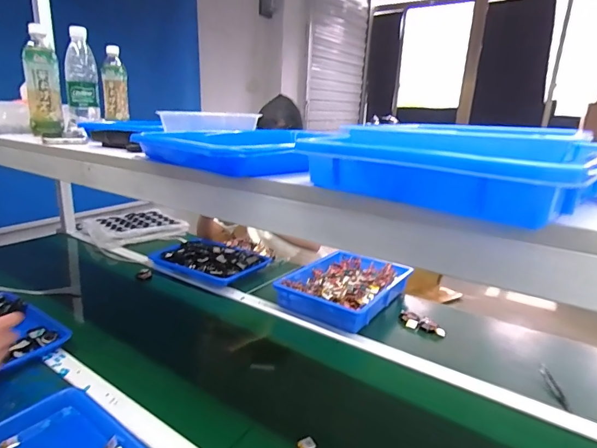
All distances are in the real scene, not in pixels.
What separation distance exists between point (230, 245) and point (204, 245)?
0.272ft

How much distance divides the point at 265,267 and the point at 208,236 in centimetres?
27.3

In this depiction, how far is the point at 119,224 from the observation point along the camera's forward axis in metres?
1.385

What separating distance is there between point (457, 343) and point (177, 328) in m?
1.309

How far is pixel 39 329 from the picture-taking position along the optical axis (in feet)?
2.582

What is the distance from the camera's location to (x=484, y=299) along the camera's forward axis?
2470 mm

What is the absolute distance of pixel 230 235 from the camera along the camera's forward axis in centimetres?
139.5

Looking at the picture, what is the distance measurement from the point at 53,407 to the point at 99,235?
816mm

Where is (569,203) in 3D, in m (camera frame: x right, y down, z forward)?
(0.177, -0.013, 0.275)

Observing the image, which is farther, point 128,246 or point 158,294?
point 128,246

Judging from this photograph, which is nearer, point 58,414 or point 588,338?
point 58,414

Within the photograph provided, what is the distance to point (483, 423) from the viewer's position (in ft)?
2.289

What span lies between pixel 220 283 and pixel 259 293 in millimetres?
111

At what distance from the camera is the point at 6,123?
31.17 inches

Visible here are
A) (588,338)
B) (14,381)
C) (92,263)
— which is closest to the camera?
(14,381)

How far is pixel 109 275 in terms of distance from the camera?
129.2 cm

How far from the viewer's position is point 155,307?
3.690 feet

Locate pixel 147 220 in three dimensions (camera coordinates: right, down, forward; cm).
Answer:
(-58.5, -1.1, 148.3)

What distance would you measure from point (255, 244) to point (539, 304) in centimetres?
185.5

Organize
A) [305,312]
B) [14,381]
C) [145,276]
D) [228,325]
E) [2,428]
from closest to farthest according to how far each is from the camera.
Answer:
[2,428] < [14,381] < [305,312] < [145,276] < [228,325]

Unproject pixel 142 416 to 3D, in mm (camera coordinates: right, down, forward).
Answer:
(-266, 327, 650)

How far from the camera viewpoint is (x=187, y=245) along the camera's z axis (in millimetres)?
1242
